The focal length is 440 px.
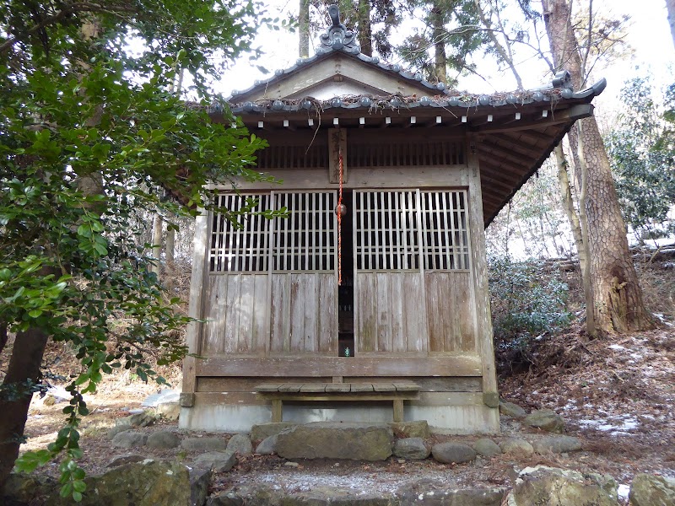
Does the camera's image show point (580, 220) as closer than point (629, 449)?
No

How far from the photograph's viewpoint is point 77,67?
3299mm

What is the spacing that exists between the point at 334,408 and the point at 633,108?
13.9 meters

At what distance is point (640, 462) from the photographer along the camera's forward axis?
4.47 metres

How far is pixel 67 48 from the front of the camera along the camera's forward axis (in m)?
3.10

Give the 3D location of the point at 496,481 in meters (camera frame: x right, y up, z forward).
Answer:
(1.43, -2.06, 3.94)

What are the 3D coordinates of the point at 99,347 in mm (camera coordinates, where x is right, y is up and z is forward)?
(-1078, -427, 1980)

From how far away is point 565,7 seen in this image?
1063cm

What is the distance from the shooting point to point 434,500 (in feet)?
11.4

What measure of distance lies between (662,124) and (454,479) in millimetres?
15106

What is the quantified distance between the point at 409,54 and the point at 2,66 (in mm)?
11868

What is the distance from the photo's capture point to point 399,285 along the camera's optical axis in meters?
5.86

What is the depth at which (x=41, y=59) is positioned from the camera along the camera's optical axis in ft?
9.35

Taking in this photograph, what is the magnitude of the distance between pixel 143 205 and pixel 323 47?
16.7 ft

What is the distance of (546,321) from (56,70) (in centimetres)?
953

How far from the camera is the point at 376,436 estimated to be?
462cm

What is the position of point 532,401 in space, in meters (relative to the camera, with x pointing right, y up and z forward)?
(3.48, -2.65, 7.77)

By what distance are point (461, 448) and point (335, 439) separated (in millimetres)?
1347

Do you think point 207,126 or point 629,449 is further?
point 629,449

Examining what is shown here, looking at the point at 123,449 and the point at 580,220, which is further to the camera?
the point at 580,220

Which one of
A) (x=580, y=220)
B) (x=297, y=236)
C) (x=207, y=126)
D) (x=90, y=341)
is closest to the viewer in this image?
(x=90, y=341)

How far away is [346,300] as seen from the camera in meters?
9.88

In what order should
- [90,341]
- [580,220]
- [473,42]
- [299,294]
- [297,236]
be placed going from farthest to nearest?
[473,42] > [580,220] > [297,236] > [299,294] > [90,341]
